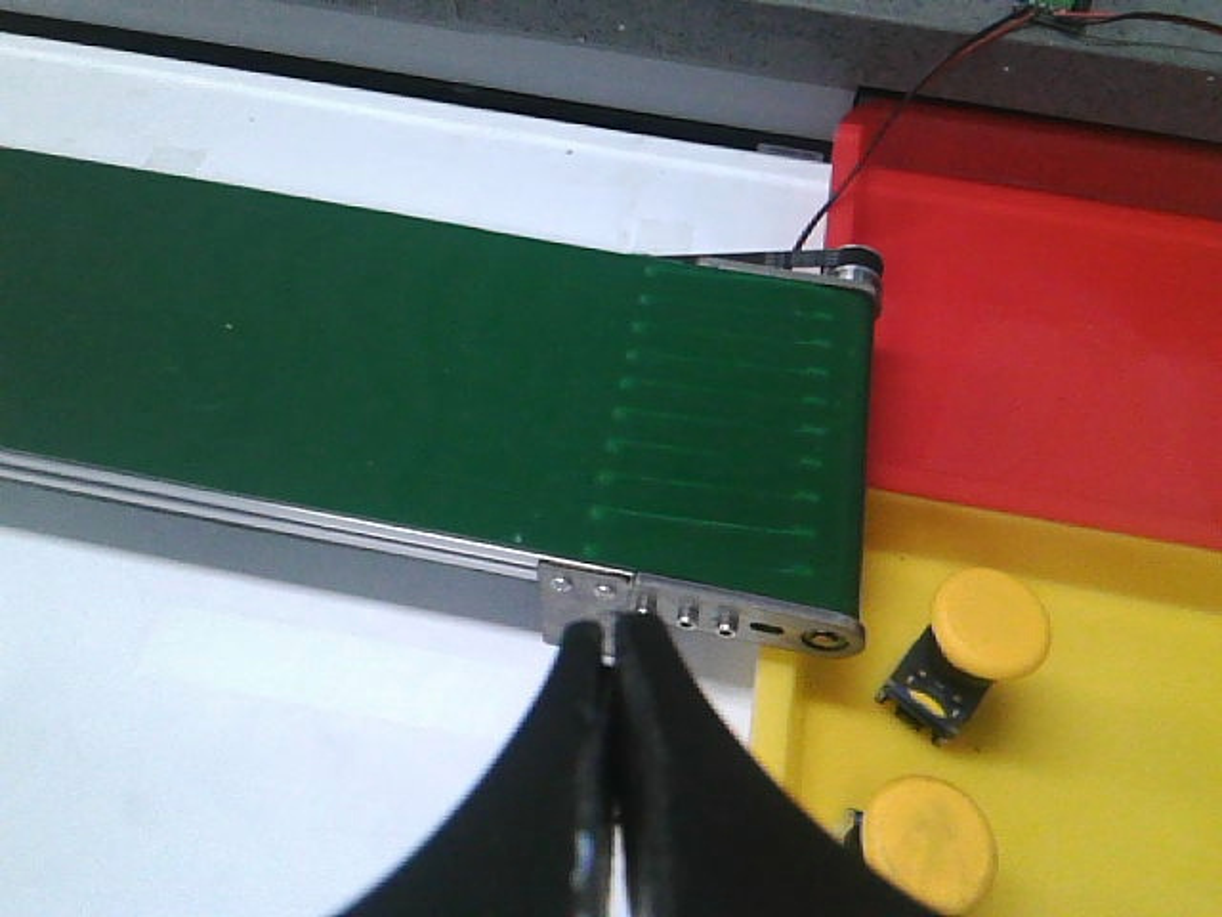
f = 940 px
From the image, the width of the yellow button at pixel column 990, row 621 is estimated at 4 cm.
